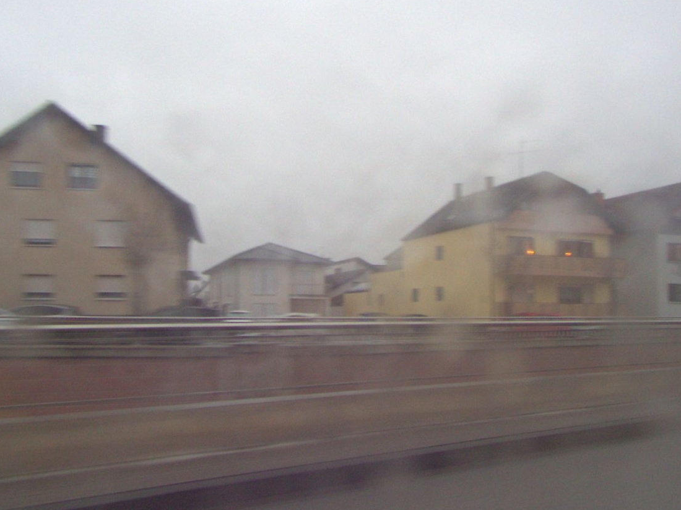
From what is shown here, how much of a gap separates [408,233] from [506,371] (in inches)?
1636

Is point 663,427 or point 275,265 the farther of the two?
point 275,265

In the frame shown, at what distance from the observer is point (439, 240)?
4403 cm

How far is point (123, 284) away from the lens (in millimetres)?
30389

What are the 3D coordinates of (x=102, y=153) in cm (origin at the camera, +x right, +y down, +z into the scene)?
(-1215, -499, 3071)

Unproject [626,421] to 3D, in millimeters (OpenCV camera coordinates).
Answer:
(3132, 1770, 6810)

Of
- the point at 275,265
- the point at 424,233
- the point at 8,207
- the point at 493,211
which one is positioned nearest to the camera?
the point at 8,207

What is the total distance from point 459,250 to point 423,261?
5032 millimetres

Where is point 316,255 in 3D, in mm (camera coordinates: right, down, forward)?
(-2280, 67, 57184)

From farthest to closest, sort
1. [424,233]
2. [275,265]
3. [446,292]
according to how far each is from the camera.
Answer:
[275,265] → [424,233] → [446,292]

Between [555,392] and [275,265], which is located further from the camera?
[275,265]

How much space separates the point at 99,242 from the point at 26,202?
407 centimetres

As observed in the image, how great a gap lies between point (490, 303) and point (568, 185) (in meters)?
8.93

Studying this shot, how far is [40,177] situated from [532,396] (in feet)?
95.7

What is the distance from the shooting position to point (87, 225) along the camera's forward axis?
99.3 ft

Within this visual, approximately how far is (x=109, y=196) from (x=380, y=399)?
27797 mm

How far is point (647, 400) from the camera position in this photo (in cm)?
807

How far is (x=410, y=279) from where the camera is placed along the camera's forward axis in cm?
4753

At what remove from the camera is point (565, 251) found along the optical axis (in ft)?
127

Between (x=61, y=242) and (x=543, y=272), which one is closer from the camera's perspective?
(x=61, y=242)

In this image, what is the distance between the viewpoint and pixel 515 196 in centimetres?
3853

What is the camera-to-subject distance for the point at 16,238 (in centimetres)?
2961

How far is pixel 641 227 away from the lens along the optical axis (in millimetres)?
44168
